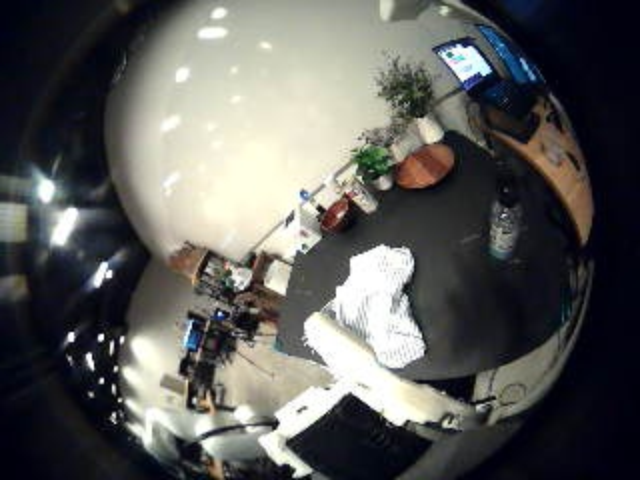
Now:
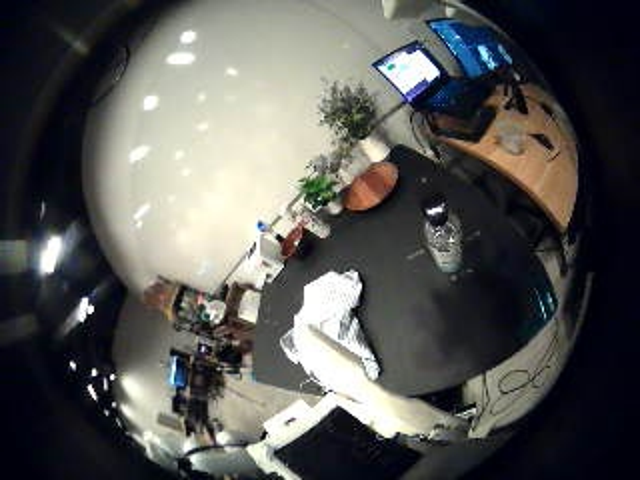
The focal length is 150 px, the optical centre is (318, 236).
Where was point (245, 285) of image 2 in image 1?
[272, 255]
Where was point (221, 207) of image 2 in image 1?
[260, 173]
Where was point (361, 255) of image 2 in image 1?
[409, 234]
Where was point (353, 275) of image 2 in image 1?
[405, 250]
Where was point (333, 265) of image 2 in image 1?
[380, 240]
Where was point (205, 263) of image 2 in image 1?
[234, 231]
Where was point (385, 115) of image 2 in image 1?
[441, 98]
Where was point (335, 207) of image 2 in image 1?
[385, 182]
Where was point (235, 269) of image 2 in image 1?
[265, 237]
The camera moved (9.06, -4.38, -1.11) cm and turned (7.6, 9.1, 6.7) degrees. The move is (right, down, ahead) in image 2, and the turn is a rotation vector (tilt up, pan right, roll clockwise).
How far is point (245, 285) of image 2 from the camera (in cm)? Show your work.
In image 1: (272, 255)
Lens distortion: too large to triangulate
Depth by eye ≈ 159.2 cm
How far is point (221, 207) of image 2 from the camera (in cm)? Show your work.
In image 1: (260, 173)
Lens distortion: too large to triangulate
Depth by eye ≈ 92.5 cm
